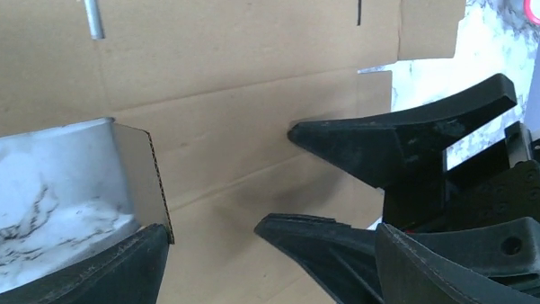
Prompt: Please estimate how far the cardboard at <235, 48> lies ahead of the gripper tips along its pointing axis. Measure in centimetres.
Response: 10 cm

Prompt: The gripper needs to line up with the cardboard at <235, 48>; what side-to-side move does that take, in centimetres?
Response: 2 cm left

